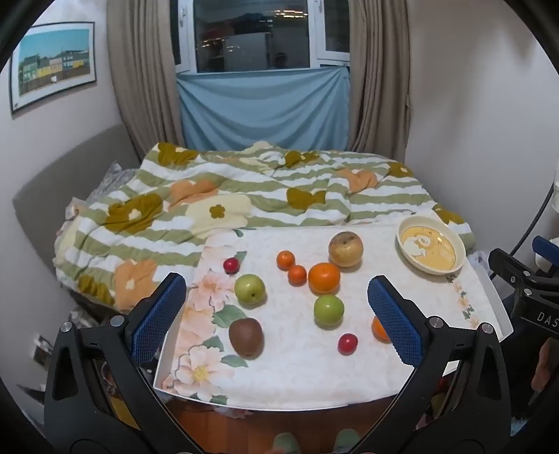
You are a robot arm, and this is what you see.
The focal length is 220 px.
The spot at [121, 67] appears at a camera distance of 97.9 centimeters.
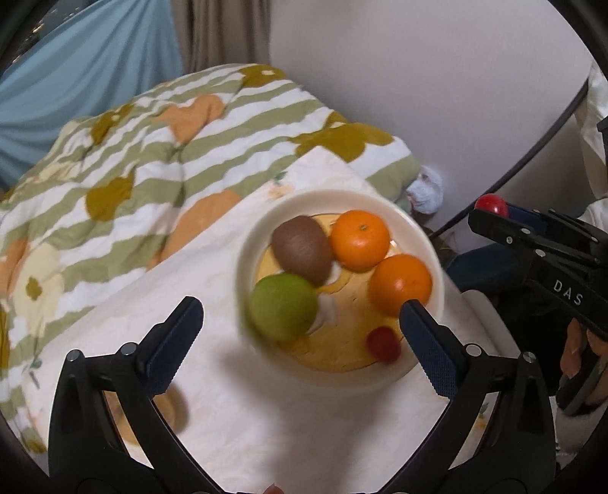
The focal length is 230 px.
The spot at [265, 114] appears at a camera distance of 62.9 centimeters.
